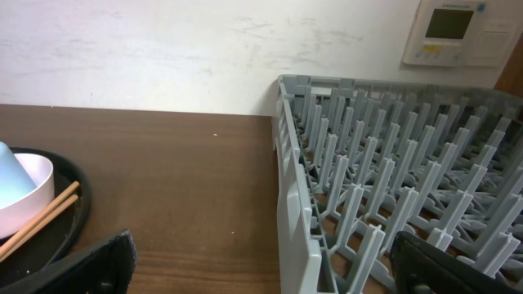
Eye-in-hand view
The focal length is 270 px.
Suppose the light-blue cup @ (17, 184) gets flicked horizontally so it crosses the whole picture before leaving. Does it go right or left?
right

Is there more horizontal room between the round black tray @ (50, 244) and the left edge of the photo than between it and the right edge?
no

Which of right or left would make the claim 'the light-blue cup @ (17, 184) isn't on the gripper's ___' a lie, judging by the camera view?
left

